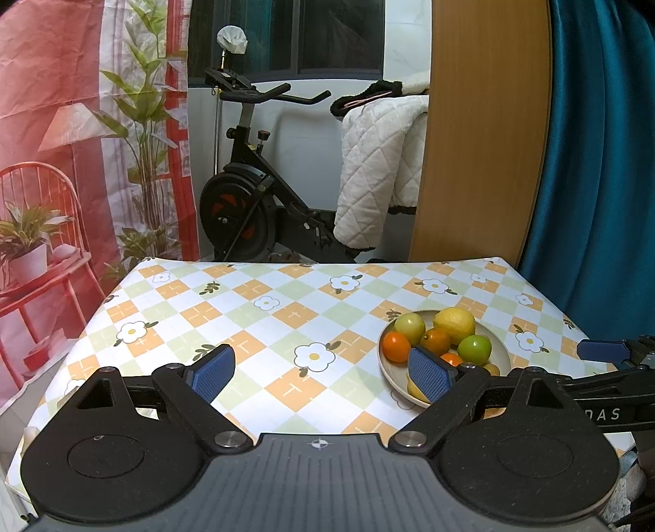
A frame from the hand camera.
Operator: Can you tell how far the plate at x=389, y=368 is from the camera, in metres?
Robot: ~0.383 metres
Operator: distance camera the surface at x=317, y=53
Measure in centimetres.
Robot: ~129.7 centimetres
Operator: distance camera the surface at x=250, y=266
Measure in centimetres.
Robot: ~63.5 centimetres
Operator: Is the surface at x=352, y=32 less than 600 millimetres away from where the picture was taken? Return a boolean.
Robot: false
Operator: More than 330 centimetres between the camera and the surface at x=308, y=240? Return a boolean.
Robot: false
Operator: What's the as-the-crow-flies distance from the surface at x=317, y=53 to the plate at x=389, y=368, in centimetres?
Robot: ~158.8 centimetres
